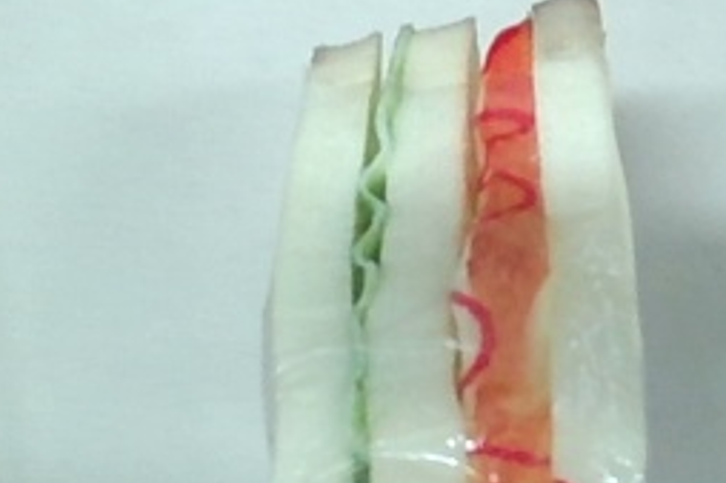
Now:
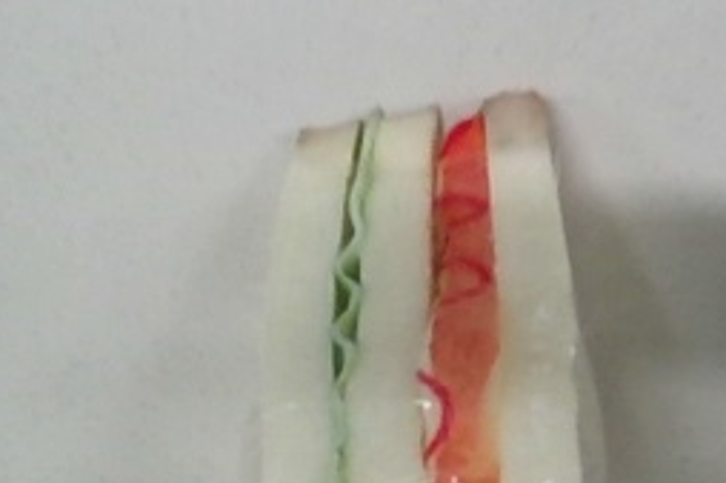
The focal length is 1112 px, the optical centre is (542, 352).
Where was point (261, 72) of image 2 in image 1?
hidden
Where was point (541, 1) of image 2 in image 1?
[723, 80]
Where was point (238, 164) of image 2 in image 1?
hidden
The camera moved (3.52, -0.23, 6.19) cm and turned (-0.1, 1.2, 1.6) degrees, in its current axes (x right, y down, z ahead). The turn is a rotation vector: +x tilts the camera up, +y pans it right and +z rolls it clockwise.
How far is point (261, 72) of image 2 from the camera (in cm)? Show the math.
In image 1: hidden, so can't triangulate
Depth by eye ~ 20.3 cm
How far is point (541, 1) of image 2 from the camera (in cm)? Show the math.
In image 1: (723, 80)
Lens distortion: small
With the camera's turn undone = (723, 80) rotated by (0.1, -1.2, -1.6) degrees = (692, 74)
Parallax in x = 692 - 541 = 151 px
Pixels from centre = 692 - 542 = 150 px
Depth = (focal length * move right - pixels from centre * move ahead) / parallax = (1112 * 3.52 - 150 * 6.19) / 151 = (3914.24 - 928.5) / 151 = 2985.74 / 151 = 19.8 cm
